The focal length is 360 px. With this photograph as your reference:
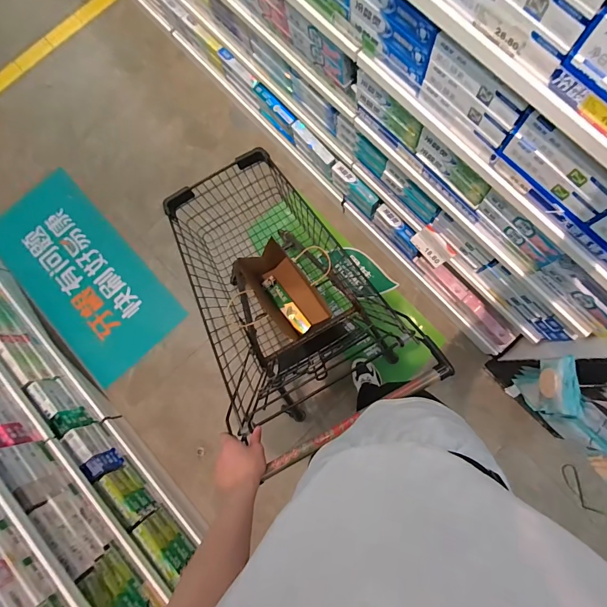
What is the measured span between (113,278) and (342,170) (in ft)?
3.898

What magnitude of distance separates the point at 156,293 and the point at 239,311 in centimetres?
73.0

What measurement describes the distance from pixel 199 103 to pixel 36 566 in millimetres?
1959

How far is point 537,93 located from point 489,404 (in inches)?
48.87

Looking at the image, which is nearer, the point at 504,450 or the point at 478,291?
the point at 478,291

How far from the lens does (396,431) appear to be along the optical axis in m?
0.543

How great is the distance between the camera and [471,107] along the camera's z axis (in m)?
0.718

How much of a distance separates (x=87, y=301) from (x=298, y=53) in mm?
1407

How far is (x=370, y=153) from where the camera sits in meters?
1.187

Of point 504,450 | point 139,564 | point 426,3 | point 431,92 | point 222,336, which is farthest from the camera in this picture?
point 504,450

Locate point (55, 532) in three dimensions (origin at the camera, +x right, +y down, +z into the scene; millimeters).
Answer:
(-727, 679, 1092)

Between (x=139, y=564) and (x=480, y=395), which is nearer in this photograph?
(x=139, y=564)

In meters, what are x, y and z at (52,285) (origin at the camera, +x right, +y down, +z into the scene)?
(-1.196, -0.079, 1.817)

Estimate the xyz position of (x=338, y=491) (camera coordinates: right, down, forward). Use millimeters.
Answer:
(41, 210, 388)

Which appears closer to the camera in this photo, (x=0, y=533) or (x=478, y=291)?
(x=0, y=533)

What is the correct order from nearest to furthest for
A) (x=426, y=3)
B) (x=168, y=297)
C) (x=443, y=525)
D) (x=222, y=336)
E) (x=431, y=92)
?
(x=443, y=525)
(x=426, y=3)
(x=431, y=92)
(x=222, y=336)
(x=168, y=297)

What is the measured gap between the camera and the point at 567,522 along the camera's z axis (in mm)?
1323

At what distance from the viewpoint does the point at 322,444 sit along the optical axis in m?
0.679

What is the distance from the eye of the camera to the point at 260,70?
1.461 meters

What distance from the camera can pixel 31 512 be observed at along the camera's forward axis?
42.39 inches

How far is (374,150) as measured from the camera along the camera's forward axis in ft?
3.801

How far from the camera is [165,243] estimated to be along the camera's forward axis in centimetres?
174.3

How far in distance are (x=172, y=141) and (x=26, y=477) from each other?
4.983 feet
